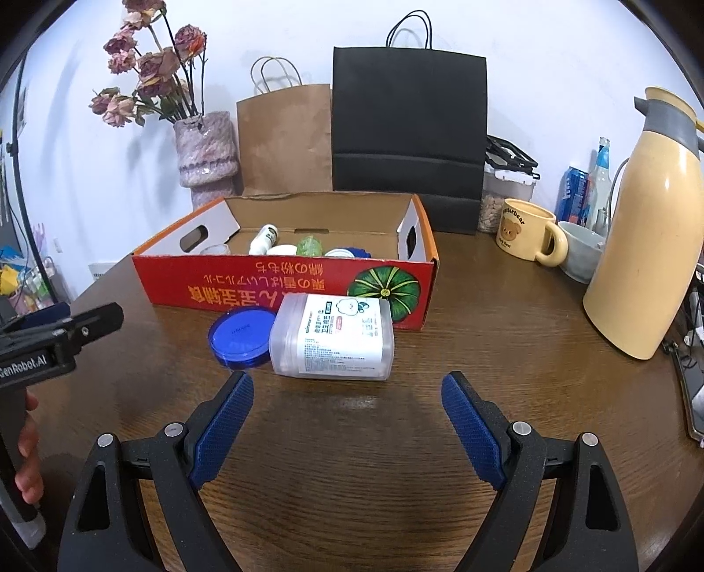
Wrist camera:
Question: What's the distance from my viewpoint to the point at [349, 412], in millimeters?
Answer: I'd estimate 172 mm.

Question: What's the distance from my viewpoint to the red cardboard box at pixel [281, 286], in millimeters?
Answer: I'd estimate 227 mm.

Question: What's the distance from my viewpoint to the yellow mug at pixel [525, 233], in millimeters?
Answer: I'd estimate 337 mm.

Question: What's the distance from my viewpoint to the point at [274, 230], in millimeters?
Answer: I'd estimate 384 mm.

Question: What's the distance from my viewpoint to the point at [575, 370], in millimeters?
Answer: I'd estimate 180 mm.

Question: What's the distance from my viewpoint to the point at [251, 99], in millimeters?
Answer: I'd estimate 403 mm.

